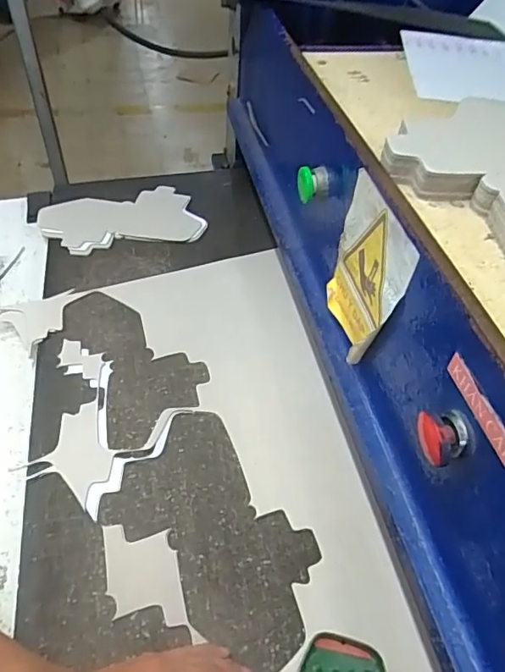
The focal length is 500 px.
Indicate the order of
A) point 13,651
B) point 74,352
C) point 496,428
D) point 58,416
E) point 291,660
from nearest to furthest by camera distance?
point 496,428
point 13,651
point 291,660
point 58,416
point 74,352

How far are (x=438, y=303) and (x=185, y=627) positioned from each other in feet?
1.289

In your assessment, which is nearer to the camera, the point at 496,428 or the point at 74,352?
the point at 496,428

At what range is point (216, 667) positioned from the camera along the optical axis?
0.437 metres

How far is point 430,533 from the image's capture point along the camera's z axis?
0.420 meters

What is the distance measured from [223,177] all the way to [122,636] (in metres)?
0.847

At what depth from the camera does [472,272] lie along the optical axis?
367mm

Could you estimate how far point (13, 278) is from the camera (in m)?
0.884

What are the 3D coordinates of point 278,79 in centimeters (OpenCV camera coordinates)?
(3.9, -39.1, 75.7)

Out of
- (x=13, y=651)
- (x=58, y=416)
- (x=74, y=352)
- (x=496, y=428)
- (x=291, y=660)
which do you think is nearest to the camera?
(x=496, y=428)

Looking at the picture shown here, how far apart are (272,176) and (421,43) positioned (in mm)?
262

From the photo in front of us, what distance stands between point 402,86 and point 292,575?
0.550 metres

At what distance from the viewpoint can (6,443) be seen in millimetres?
655

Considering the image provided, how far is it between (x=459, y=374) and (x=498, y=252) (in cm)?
10.8

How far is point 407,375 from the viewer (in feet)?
1.395

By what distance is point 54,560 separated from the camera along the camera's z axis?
532 mm

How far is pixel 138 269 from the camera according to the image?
0.836m

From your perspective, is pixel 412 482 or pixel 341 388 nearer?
pixel 412 482

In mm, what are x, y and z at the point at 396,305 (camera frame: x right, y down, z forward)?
(122, -26, 419)

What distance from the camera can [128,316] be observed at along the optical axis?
0.764 m

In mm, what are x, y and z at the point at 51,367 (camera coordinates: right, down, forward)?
(-283, 45, 699)

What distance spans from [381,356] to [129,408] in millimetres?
346
